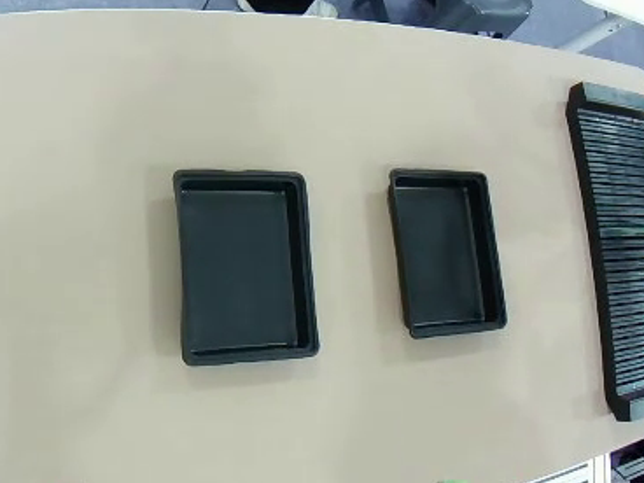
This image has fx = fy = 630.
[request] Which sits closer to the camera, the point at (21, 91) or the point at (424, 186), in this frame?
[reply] point at (21, 91)
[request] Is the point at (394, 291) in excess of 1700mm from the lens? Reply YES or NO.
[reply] NO
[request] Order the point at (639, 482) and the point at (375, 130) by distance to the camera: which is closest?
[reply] point at (375, 130)
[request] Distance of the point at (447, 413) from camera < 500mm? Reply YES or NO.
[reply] NO
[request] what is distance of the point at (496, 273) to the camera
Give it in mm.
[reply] 738
